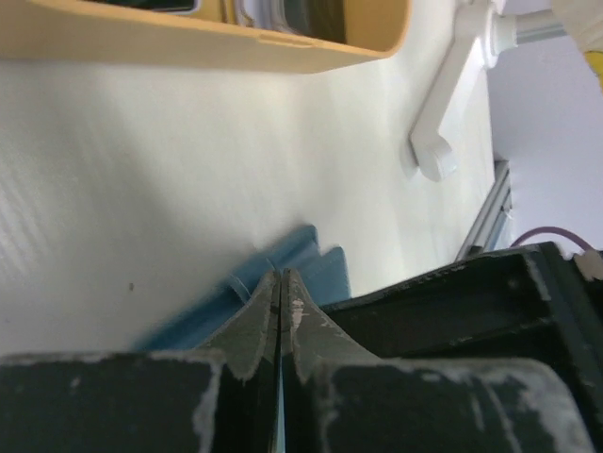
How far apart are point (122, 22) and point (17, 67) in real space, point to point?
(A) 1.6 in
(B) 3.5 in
A
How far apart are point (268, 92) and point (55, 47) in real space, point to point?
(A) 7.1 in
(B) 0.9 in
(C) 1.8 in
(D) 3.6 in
D
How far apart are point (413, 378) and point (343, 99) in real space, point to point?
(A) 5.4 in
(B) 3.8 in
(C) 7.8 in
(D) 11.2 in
C
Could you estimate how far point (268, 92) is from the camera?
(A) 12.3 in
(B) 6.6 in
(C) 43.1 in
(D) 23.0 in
B
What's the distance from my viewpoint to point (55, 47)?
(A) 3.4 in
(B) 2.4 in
A
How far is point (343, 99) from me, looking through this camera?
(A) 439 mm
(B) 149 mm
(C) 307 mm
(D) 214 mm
D
